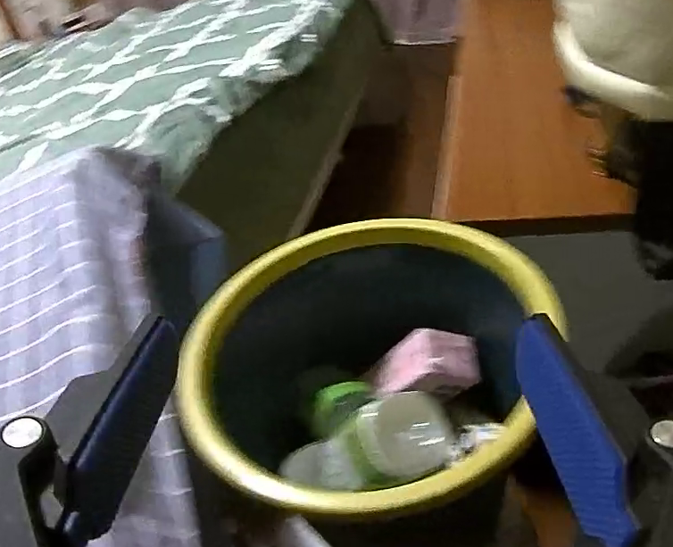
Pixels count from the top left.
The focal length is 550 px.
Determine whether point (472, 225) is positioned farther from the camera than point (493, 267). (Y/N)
Y
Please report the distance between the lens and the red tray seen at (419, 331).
The camera can't see the red tray from here.
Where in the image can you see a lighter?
There isn't a lighter in this view.
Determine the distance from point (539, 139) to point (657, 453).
About 0.69 meters apart.
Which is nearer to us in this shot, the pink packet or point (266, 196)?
Closer: the pink packet
